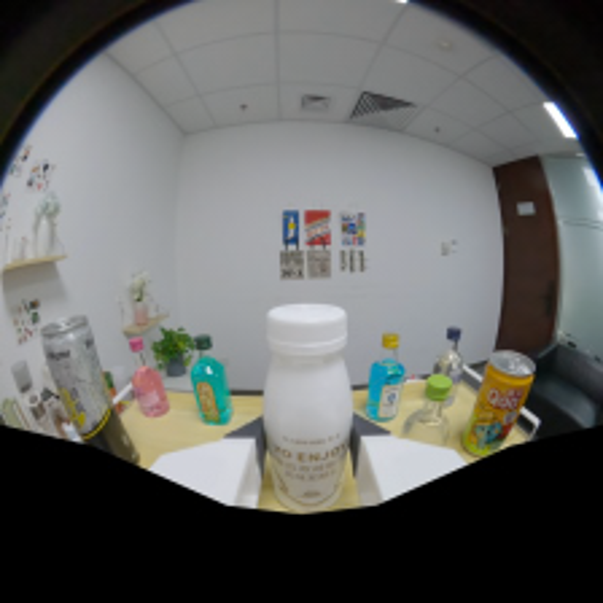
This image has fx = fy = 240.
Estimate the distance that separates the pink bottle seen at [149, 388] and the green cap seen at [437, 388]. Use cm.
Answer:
28 centimeters
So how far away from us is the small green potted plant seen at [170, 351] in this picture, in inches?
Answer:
48 inches
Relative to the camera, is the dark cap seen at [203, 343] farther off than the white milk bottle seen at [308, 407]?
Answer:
Yes
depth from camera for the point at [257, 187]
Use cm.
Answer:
177 centimeters
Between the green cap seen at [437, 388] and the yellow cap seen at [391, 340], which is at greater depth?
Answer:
The yellow cap
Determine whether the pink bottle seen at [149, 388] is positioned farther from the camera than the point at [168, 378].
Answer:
No
